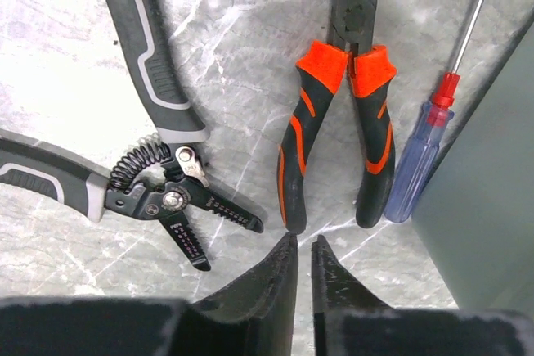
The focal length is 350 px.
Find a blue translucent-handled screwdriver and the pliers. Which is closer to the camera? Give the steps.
Blue translucent-handled screwdriver: at (420, 151), depth ≈ 18.8 cm
Pliers: at (321, 65), depth ≈ 14.8 cm
Comparison: 14.8 < 18.8
Answer: pliers
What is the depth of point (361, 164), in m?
0.196
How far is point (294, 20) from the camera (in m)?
0.152
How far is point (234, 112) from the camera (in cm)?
16.5
